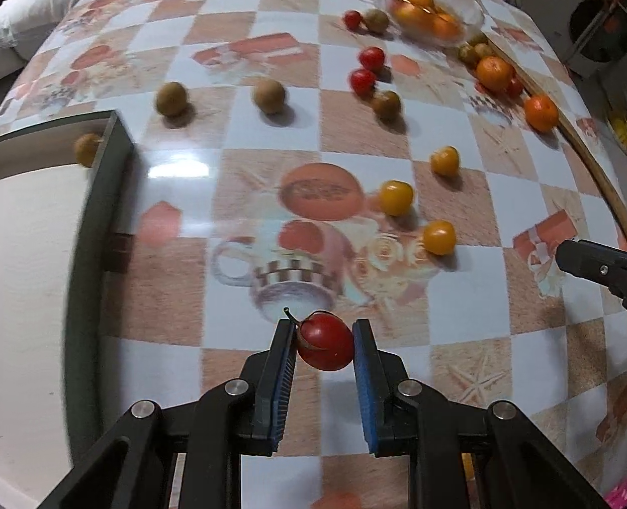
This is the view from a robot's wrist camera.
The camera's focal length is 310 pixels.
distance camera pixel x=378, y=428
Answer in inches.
approximately 2.6 inches

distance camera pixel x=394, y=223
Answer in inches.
approximately 7.6 inches

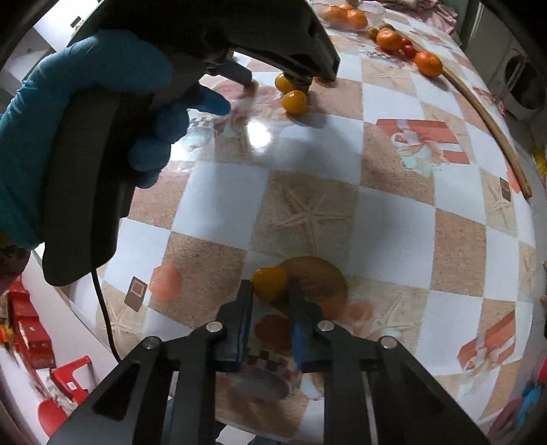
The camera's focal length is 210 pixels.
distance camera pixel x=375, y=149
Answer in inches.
approximately 5.6 inches

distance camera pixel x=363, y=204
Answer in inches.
approximately 5.3 inches

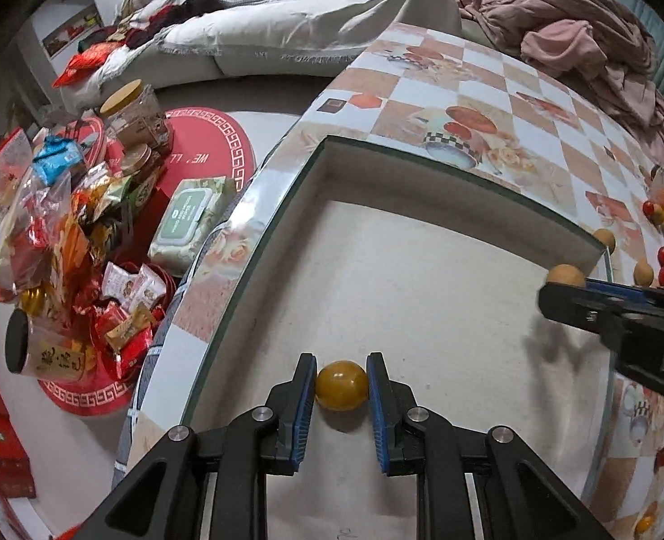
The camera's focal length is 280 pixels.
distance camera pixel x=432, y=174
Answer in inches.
approximately 6.0 inches

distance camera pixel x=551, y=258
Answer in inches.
approximately 6.1 inches

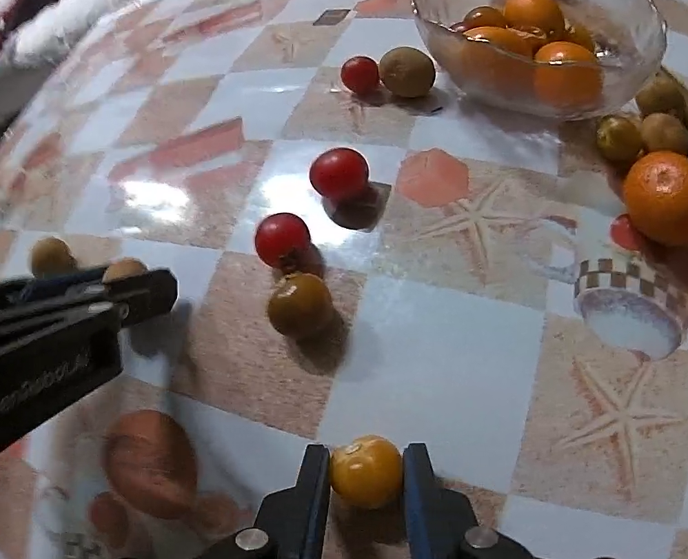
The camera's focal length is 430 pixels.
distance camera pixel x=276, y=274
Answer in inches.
approximately 6.6 inches

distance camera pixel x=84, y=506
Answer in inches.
approximately 5.6 inches

